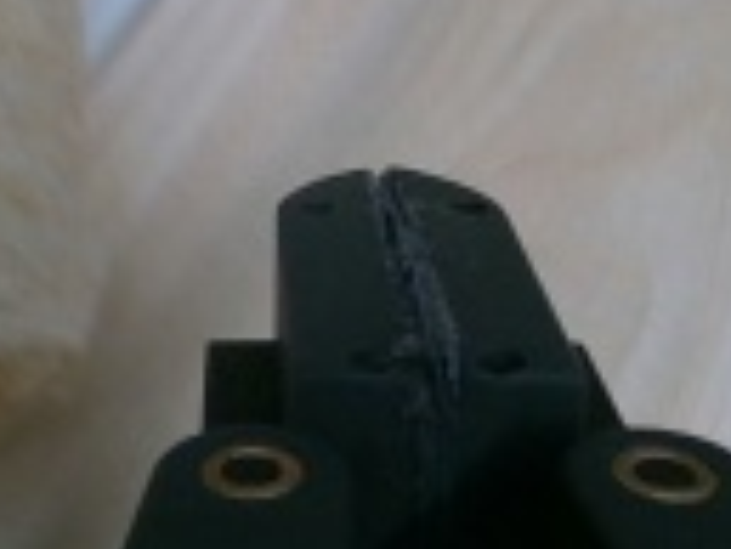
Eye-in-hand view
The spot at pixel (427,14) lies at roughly 169 millimetres from the camera.
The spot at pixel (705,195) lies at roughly 167 millimetres from the camera.
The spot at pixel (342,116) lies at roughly 162 millimetres from the camera.
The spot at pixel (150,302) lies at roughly 150 millimetres from the camera.
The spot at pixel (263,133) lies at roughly 160 millimetres from the camera.
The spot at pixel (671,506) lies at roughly 71 millimetres from the camera.
